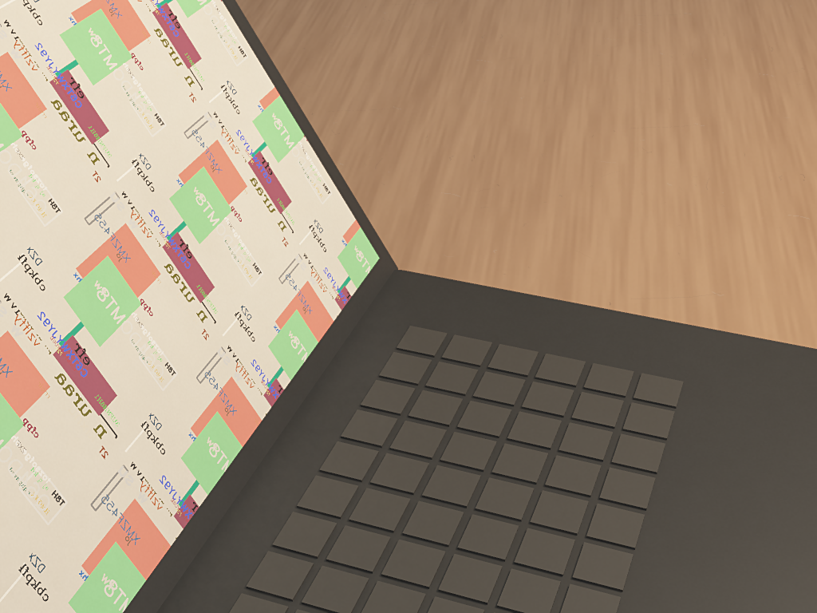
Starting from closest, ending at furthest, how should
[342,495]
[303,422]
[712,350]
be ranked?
[342,495], [303,422], [712,350]

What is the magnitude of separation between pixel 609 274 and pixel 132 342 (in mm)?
239

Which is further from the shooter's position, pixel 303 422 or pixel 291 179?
pixel 291 179

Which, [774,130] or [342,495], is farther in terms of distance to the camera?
[774,130]

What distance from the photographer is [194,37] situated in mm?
457

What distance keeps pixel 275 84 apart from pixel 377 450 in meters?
0.16

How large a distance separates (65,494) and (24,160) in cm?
10.4

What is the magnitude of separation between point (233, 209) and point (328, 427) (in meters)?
0.09

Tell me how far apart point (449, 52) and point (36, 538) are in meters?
0.49

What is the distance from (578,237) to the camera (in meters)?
0.57

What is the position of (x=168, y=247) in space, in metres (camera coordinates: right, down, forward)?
(-0.083, -0.020, 0.415)

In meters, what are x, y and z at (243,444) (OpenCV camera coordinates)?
(-0.057, 0.048, 0.419)

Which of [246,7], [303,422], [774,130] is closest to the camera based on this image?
[303,422]

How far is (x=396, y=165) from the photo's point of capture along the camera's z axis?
2.077 feet

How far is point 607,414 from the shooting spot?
1.452ft

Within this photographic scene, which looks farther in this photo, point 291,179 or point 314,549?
point 291,179

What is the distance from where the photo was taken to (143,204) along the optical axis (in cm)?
41.0

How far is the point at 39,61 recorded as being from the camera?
0.39m

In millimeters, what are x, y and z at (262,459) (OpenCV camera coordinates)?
(-52, 54, 425)

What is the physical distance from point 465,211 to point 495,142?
7.7cm

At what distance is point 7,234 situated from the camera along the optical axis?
36.0 centimetres

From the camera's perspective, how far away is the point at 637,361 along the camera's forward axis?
471 mm

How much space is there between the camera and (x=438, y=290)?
513 mm
